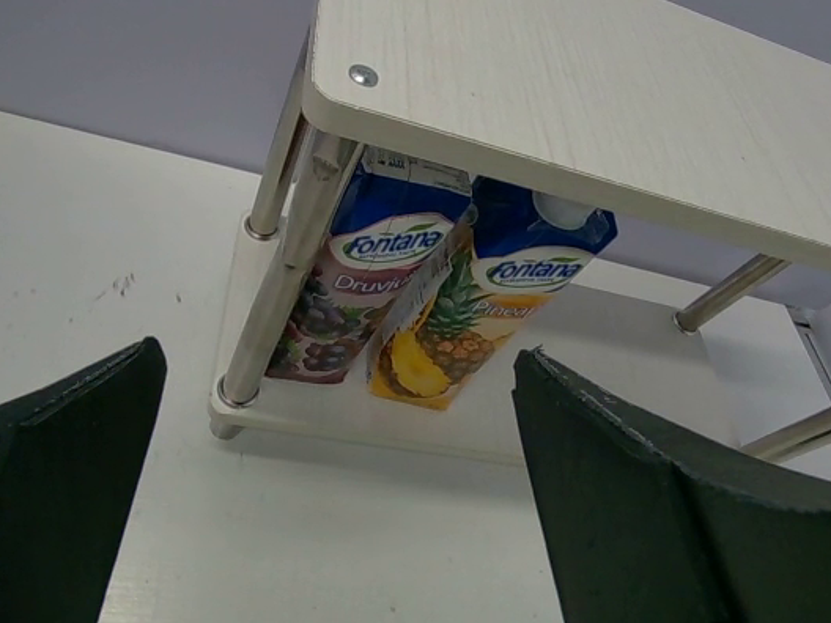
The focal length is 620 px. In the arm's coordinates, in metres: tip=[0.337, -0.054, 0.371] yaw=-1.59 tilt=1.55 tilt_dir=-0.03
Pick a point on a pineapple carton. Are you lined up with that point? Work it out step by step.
Pineapple carton: pixel (509, 260)
Going straight down, the gripper lands at: (178, 620)
Error right in the image: about 0.124 m
Error up in the image: about 0.145 m
Image right, in the arm's axes = (cos(yaw), sin(yaw)) = (cos(-1.59), sin(-1.59)) = (-0.019, -1.000)
Image up, in the arm's axes = (-sin(yaw), cos(yaw)) = (1.000, -0.019)
Move = error right * image right + error up * image up = 0.124 * (-0.019, -1.000) + 0.145 * (1.000, -0.019) = (0.143, -0.127) m
New position = tip + move = (0.337, -0.054) + (0.143, -0.127) = (0.480, -0.181) m
Length of the move = sqrt(0.143^2 + (-0.127)^2) = 0.191 m
Lined up (within 0.02 m)? 0.191 >= 0.02, so no
